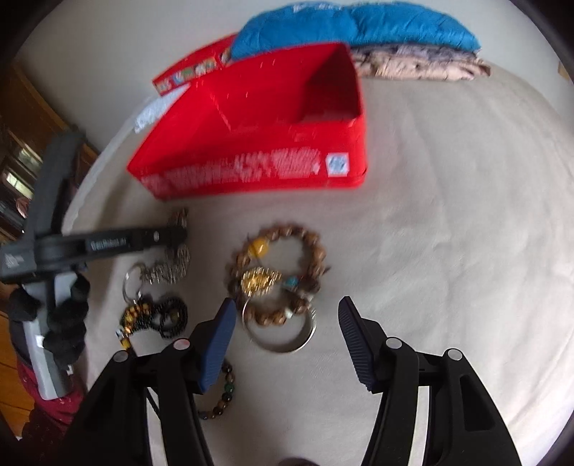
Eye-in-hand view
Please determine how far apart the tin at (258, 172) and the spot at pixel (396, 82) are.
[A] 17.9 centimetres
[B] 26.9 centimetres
B
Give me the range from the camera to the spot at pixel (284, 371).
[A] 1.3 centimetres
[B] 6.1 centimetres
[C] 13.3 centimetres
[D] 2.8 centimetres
C
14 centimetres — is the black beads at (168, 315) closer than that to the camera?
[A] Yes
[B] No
B
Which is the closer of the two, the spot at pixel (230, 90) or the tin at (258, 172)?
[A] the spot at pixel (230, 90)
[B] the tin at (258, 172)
B
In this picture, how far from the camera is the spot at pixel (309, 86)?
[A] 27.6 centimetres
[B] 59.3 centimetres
A
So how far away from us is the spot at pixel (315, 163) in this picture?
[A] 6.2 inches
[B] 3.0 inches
A
